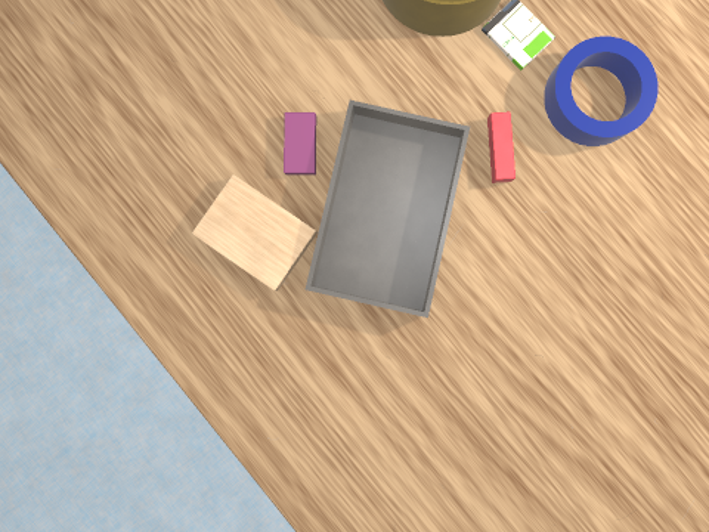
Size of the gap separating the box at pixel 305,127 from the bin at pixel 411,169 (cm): 2.2
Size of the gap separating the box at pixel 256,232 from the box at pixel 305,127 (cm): 3.3
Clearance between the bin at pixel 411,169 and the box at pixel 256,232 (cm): 0.5
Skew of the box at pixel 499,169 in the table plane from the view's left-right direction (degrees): 87
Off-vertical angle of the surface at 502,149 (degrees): 89
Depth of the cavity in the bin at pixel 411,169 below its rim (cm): 3.9
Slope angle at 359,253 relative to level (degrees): 0
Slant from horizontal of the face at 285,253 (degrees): 0
